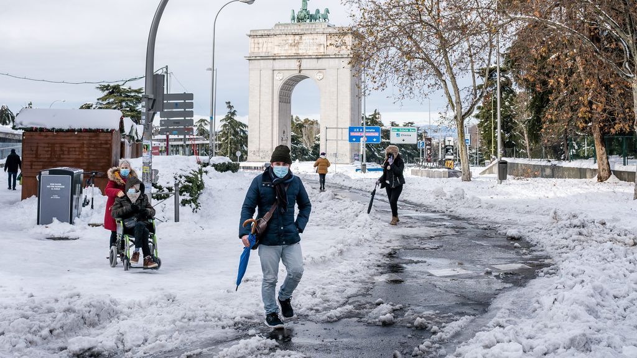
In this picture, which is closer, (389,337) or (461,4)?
(389,337)

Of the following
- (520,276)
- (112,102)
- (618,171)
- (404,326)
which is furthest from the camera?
(112,102)

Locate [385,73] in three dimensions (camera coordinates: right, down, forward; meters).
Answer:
(3.15, -4.97, 32.16)

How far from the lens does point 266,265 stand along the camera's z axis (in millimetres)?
6520

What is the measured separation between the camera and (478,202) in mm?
20906

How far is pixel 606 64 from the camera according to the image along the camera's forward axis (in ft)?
74.6

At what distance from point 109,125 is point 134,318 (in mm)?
13034

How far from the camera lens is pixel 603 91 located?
25.1 m

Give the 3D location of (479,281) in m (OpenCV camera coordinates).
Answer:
(2.04, 1.30, 8.64)

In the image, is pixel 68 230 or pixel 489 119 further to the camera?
pixel 489 119

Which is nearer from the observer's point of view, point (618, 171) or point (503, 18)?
point (503, 18)

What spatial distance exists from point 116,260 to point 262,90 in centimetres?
5803

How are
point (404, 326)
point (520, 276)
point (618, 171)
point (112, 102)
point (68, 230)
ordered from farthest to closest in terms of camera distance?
point (112, 102) → point (618, 171) → point (68, 230) → point (520, 276) → point (404, 326)

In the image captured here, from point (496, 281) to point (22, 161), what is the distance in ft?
46.9

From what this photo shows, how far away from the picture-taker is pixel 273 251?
654cm

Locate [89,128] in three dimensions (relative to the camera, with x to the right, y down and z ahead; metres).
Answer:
(-6.22, -1.38, 18.52)

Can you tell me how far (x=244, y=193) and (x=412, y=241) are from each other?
38.2 ft

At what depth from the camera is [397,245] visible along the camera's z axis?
12281 millimetres

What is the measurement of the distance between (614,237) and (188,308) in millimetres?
8215

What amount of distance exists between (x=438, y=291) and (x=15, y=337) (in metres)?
4.62

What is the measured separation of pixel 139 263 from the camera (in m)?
10.2

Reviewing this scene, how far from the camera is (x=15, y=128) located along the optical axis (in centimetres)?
1822

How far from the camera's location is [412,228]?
49.4 ft
